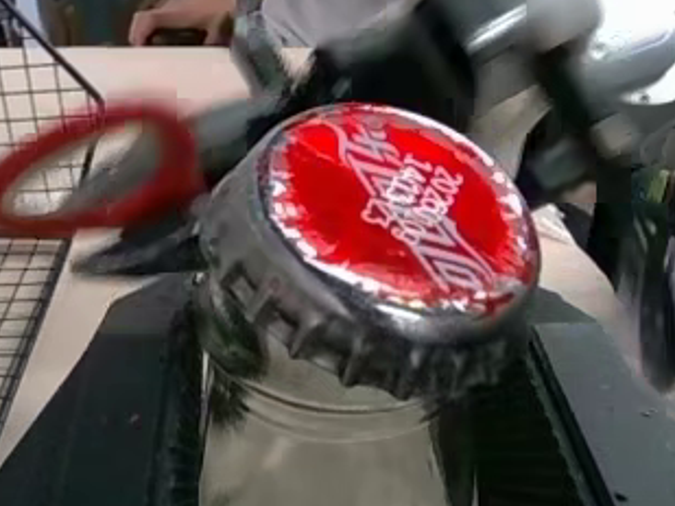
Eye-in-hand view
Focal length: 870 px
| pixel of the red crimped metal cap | (398, 212) |
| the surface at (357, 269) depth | 6.7 centimetres |
